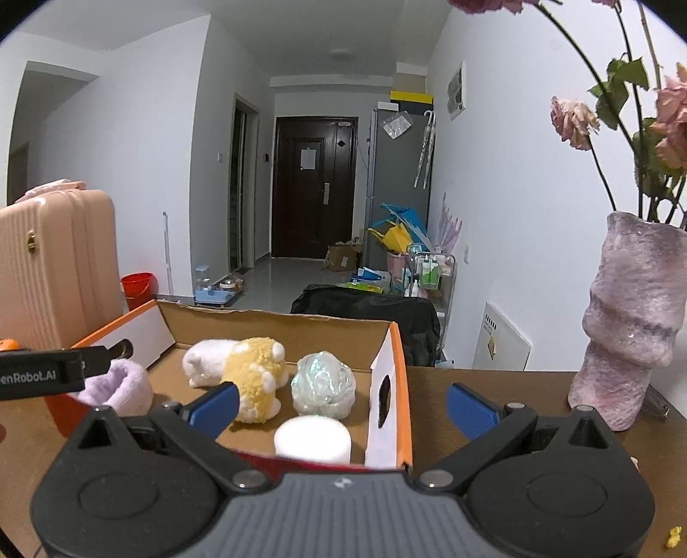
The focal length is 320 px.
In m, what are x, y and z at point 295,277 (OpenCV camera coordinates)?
(-0.580, -0.381, 3.703)

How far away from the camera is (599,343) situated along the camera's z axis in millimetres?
270

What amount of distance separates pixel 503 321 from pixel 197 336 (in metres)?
1.016

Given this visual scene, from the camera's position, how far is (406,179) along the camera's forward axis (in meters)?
2.599

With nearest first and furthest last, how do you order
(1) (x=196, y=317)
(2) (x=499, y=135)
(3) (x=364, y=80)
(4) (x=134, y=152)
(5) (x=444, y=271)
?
(1) (x=196, y=317)
(2) (x=499, y=135)
(5) (x=444, y=271)
(4) (x=134, y=152)
(3) (x=364, y=80)

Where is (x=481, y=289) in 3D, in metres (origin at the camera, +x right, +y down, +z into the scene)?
(0.619, -0.094, 1.361)

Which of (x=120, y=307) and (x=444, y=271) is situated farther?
(x=444, y=271)

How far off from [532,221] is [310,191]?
393.2 cm

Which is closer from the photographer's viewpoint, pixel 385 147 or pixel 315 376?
pixel 315 376

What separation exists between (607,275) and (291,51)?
156.23 inches

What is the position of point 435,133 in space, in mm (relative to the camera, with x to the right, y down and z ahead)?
(776, -1509, 2359)

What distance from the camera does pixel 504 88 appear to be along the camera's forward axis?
0.967 metres

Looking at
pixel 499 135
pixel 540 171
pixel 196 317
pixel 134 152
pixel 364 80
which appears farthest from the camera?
pixel 364 80

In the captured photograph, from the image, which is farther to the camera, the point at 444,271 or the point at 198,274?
the point at 198,274

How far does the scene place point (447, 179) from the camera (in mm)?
2011

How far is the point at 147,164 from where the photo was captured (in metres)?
2.185

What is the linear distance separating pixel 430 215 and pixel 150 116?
8.680 feet

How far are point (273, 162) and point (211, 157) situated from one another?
1.869 m

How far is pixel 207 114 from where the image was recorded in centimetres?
225.1

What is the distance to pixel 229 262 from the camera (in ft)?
11.052

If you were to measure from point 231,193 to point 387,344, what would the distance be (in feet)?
11.446

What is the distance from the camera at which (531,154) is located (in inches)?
33.48

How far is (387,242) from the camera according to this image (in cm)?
253.0
